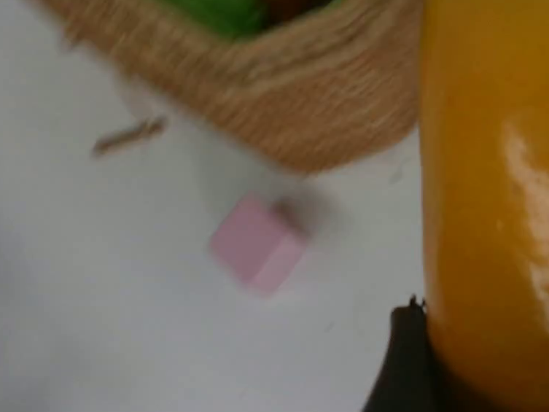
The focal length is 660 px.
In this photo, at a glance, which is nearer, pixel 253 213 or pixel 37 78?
pixel 253 213

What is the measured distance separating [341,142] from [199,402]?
167 mm

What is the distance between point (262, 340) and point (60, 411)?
0.135 metres

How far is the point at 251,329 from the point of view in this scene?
37.7 centimetres

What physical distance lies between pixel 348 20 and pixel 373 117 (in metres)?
0.082

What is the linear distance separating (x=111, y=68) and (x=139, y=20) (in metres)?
0.155

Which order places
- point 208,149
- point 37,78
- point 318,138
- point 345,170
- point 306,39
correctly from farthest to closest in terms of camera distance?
point 37,78
point 208,149
point 345,170
point 318,138
point 306,39

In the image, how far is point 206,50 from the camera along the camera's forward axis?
0.285 m

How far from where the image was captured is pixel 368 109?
1.051ft

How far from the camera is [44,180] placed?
45.5 centimetres

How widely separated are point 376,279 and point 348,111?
0.095 meters

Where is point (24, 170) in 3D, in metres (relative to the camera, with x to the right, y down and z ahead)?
(-0.166, -0.024, 0.463)

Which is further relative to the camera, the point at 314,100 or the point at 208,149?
the point at 208,149

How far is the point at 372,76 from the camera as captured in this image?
0.291 meters

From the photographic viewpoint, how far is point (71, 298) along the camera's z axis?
428 mm

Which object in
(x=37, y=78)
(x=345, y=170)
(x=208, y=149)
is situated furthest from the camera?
(x=37, y=78)

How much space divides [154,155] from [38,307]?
0.393 ft

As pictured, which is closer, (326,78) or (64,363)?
(326,78)

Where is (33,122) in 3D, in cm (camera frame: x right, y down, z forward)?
(-16.2, -5.7, 46.9)

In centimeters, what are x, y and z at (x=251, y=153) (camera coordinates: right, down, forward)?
(-1.4, -3.2, 39.9)

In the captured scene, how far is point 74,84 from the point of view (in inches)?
18.18

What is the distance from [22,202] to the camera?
0.458 m

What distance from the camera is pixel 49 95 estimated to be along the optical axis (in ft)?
1.536
